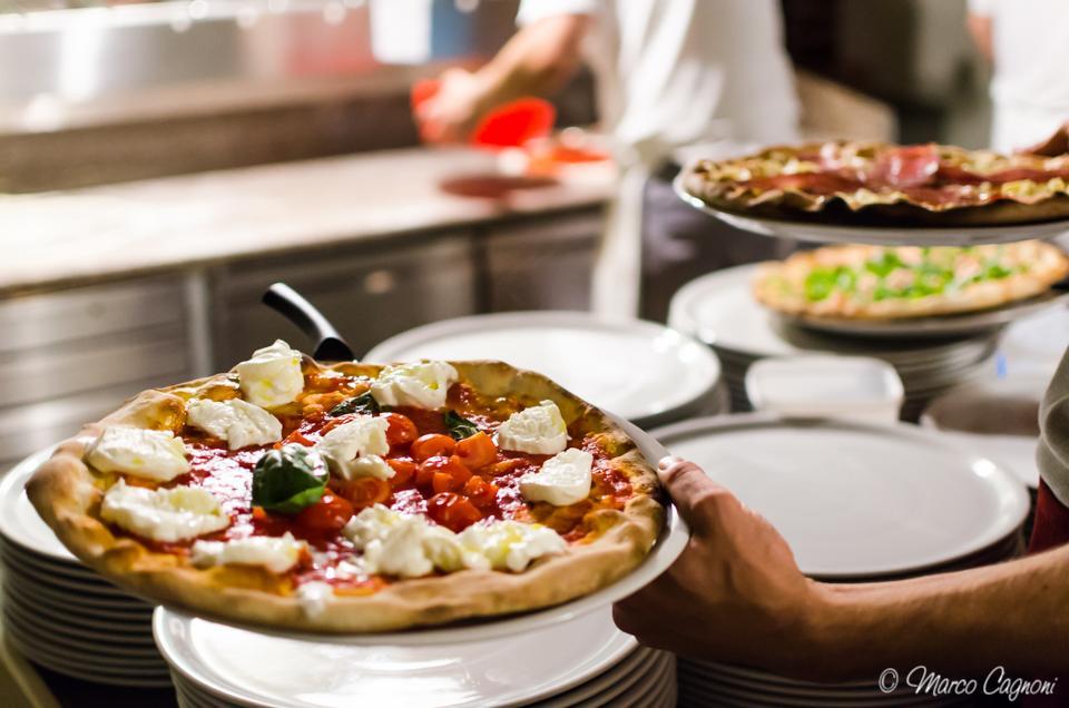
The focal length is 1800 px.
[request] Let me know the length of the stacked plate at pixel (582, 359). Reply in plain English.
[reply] Maybe 30.0 cm.
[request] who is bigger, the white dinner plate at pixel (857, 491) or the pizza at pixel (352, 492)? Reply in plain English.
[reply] bigger is the pizza
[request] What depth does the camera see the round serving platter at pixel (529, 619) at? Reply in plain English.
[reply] Depth: 91.3 cm.
